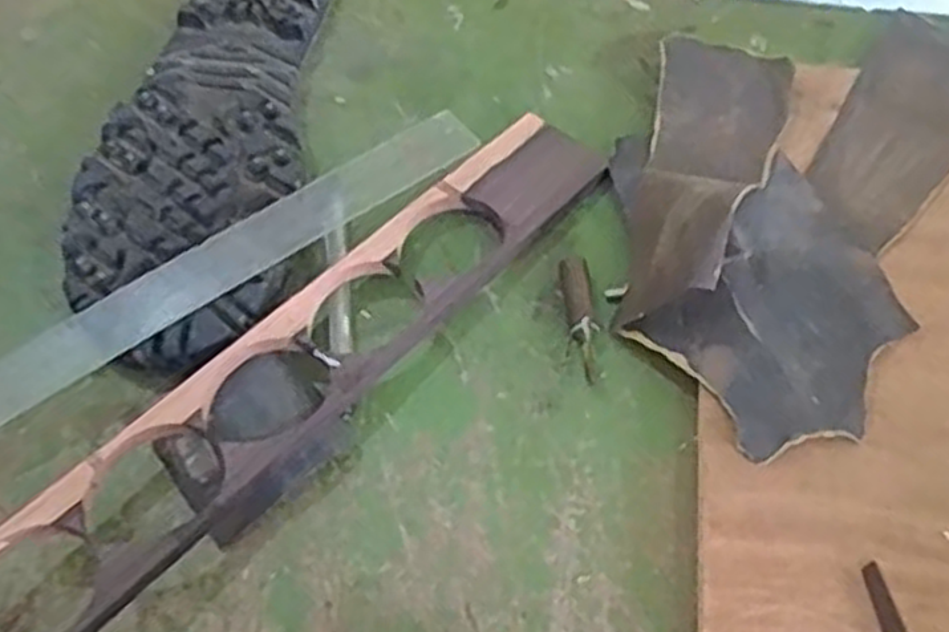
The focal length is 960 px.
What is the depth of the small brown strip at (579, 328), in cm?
41.1
